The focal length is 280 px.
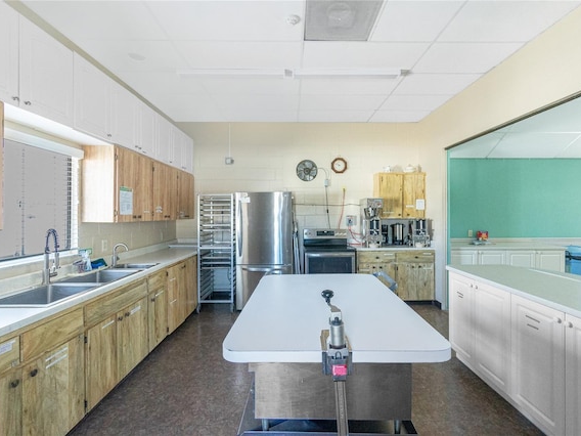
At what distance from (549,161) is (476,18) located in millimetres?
4015

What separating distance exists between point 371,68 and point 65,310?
3.17 m

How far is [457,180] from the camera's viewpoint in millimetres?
4724

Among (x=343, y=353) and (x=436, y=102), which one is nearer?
(x=343, y=353)

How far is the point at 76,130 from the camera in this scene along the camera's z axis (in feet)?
7.42

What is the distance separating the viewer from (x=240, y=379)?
251 cm

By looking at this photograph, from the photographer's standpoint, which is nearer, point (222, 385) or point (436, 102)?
point (222, 385)

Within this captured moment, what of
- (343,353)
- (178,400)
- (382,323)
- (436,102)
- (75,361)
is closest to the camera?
(343,353)

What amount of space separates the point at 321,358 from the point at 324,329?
0.24m

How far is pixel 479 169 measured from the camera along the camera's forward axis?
4.70 meters

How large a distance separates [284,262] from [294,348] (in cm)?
316

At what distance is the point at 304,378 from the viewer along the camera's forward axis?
1509mm

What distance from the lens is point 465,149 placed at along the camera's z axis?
4505 mm

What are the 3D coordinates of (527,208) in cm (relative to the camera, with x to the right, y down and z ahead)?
(406, -17, 466)

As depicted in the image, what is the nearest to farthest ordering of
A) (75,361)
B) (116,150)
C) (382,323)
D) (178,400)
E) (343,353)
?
(343,353) < (382,323) < (75,361) < (178,400) < (116,150)

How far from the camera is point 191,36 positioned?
232 cm

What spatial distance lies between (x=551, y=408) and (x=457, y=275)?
1.11 metres

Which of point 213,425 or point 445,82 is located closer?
point 213,425

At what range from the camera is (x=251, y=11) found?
201 cm

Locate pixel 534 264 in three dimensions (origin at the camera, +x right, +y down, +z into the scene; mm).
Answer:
(3778, 721, 4204)

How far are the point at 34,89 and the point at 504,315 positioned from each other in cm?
356

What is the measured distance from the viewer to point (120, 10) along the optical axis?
80.6 inches

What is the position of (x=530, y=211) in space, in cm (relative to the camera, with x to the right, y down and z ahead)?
(412, -11, 466)
